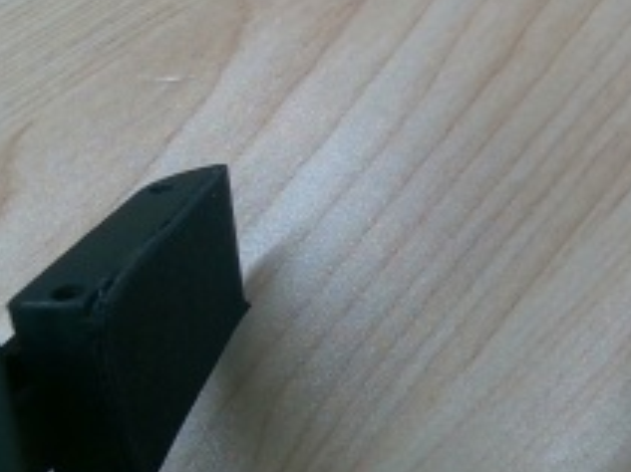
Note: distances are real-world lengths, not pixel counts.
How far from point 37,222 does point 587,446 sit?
9.6 centimetres

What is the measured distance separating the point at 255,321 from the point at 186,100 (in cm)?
4.5

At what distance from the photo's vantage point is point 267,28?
129 millimetres

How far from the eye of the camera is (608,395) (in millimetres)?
92

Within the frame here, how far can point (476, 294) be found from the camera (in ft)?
0.333

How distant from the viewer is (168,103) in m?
0.125

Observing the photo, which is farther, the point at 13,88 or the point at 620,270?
the point at 13,88

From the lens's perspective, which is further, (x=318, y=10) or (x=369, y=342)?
(x=318, y=10)

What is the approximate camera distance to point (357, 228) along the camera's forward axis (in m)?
0.109

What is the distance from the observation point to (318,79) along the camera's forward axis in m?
0.122

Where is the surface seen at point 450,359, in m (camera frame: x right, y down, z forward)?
(0.021, 0.019, 0.098)

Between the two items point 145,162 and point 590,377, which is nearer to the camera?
point 590,377

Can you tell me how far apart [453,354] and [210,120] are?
61 mm

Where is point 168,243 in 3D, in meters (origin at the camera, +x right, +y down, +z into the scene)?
(-0.016, 0.001, 0.077)

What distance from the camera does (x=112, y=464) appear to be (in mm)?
71

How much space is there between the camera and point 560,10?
0.393 feet

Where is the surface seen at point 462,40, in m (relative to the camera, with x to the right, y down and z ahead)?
(0.028, -0.038, 0.121)

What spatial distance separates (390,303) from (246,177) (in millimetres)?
34

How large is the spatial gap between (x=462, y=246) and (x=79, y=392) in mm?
60

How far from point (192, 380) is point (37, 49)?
3.31 inches

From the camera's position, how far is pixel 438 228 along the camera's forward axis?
0.351ft
